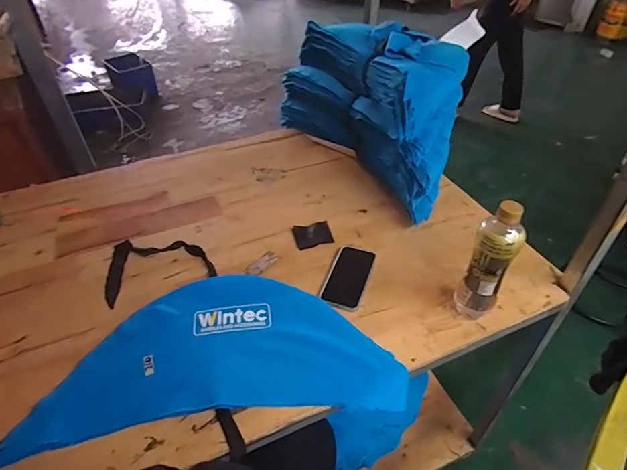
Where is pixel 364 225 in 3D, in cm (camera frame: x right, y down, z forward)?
(10.8, -2.1, 85.8)

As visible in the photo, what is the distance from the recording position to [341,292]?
713 millimetres

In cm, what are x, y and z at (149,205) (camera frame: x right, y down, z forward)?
(-37.4, -6.6, 91.3)

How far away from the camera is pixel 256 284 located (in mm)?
722

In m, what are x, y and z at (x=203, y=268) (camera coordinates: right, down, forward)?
(-0.214, 0.065, 0.783)

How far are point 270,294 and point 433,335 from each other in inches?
11.08

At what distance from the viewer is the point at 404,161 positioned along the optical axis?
79.7 cm

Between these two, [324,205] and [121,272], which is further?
[324,205]

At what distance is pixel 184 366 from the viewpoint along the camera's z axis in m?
0.618

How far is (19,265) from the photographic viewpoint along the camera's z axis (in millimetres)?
782

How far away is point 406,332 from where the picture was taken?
2.152 feet

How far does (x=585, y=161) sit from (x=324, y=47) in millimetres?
1910

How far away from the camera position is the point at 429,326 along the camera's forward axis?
66.6cm

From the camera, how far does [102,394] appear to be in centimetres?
57.0

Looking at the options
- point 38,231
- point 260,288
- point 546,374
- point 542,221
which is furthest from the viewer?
point 542,221

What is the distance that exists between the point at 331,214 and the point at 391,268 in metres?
0.200

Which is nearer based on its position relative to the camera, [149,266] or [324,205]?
[149,266]

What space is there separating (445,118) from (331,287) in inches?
16.34

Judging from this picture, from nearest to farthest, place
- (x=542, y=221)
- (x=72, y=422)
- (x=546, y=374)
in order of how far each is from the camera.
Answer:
(x=72, y=422) < (x=546, y=374) < (x=542, y=221)

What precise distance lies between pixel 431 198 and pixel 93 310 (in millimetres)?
665

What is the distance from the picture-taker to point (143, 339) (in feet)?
2.088

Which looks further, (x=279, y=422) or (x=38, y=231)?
(x=38, y=231)

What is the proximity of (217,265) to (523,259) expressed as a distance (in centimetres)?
58.0
